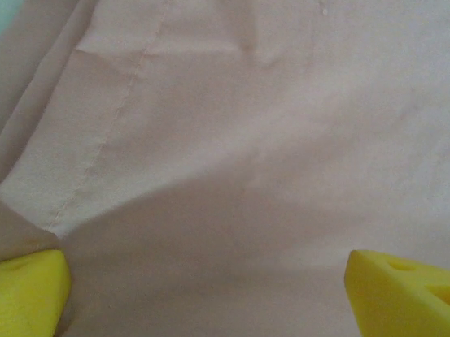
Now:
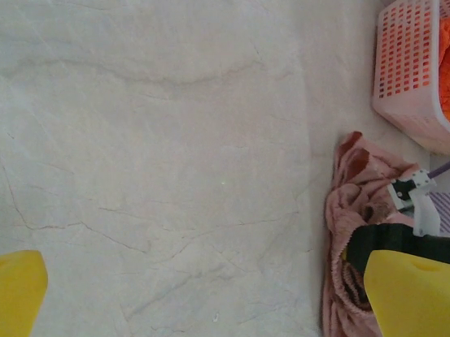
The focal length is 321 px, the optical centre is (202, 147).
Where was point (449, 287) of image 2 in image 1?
on the gripper
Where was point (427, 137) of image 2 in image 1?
out of view
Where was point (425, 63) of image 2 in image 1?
out of view
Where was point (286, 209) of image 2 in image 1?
out of view
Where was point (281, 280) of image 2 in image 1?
out of view
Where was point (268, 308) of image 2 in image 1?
out of view
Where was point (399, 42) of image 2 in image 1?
out of view
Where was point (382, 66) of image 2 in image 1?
out of view
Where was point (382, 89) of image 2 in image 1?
out of view
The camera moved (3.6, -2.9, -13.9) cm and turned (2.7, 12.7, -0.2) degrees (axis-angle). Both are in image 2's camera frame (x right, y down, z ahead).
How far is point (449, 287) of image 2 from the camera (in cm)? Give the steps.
Match in image 1: it moves with the camera, so can't triangulate
Estimated depth ~ 6.8 cm
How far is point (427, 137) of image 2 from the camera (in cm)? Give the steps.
Match in image 1: out of view, so can't triangulate
Estimated depth ~ 57.4 cm
